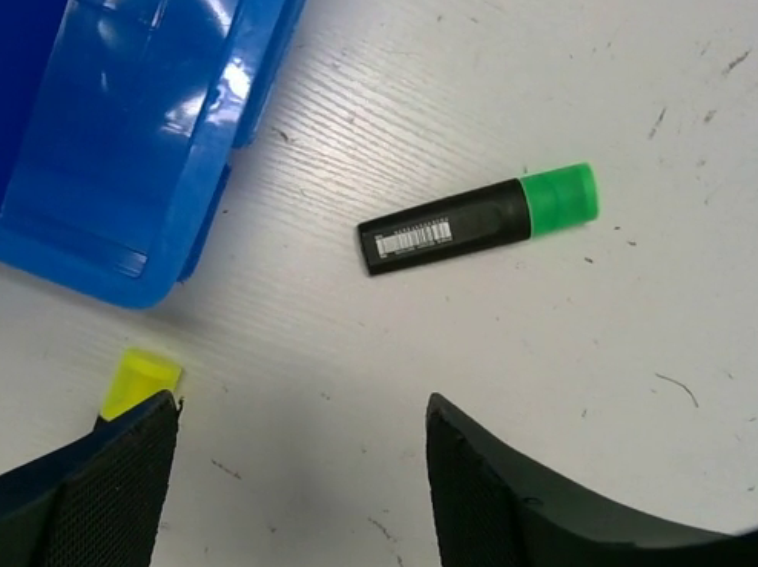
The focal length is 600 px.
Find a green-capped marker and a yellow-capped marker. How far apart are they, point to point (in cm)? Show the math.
Green-capped marker: at (510, 212), depth ≈ 25.7 cm
Yellow-capped marker: at (145, 373), depth ≈ 25.8 cm
Offset across the image ≈ 17.1 cm
Depth offset = 25.8 - 25.7 = 0.1 cm
Total distance = sqrt(offset across the image^2 + depth offset^2) = sqrt(17.1^2 + 0.1^2) = 17.1 cm
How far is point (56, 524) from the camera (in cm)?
8.4
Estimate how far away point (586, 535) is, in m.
0.07
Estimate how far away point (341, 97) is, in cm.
26.0
